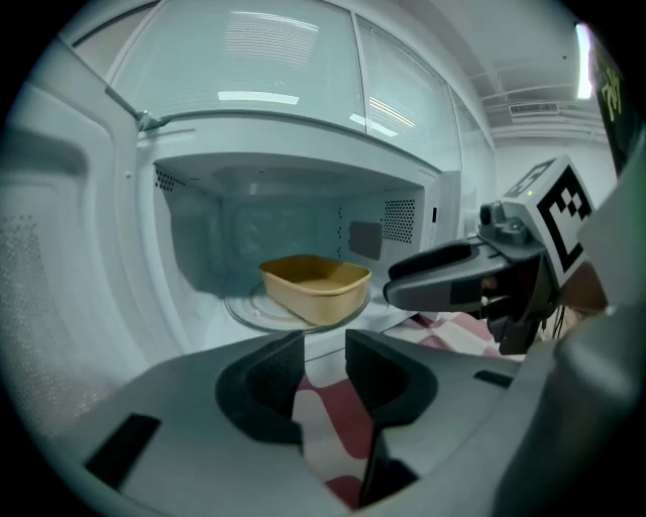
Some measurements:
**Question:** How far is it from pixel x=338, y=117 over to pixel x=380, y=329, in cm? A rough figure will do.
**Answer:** around 25cm

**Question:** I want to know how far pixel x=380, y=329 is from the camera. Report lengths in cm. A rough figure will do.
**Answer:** around 20cm

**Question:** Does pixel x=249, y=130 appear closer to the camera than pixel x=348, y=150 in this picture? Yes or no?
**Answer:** yes

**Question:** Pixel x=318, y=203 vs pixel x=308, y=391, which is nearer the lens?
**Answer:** pixel x=308, y=391

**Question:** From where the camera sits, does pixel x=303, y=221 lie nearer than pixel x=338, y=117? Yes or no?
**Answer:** no

